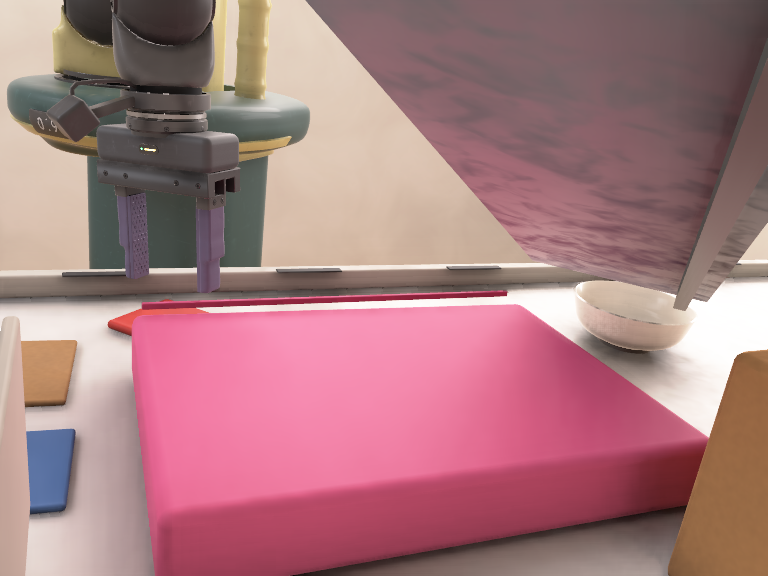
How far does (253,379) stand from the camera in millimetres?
442

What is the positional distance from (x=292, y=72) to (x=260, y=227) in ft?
5.486

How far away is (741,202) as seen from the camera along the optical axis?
0.240 m

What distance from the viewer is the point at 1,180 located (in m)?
2.437

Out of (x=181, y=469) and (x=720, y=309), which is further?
(x=720, y=309)

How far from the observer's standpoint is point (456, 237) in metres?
3.258

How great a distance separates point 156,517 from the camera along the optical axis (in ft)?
1.055

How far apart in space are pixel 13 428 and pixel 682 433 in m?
0.380

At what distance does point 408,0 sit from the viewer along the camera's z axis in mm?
202

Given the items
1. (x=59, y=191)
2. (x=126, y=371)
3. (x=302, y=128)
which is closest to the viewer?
(x=126, y=371)

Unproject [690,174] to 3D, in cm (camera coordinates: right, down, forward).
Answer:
(12.5, -4.6, 28.4)

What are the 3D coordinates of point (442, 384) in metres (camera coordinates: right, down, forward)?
(0.039, 0.065, 0.467)

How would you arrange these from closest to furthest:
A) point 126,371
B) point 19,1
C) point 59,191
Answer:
point 126,371 → point 19,1 → point 59,191

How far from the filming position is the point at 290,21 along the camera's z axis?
2625 millimetres

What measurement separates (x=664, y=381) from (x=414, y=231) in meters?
2.547

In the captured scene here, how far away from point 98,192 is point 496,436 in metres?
0.910

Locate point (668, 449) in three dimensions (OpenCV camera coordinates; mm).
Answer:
(174, 99, 427)

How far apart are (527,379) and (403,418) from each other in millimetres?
115

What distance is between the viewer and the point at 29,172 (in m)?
2.462

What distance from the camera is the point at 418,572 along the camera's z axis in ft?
1.210

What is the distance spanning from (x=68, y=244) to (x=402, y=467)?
99.89 inches

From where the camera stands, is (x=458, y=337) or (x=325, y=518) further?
(x=458, y=337)

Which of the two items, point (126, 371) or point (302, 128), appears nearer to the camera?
point (126, 371)
